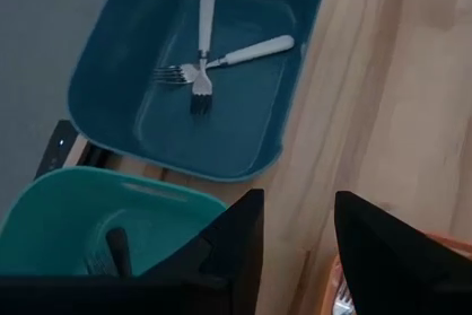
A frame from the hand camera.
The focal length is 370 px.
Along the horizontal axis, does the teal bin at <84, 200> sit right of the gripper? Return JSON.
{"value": false}
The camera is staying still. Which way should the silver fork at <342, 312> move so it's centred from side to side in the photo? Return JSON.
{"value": "left"}
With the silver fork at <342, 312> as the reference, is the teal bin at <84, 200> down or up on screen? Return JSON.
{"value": "up"}
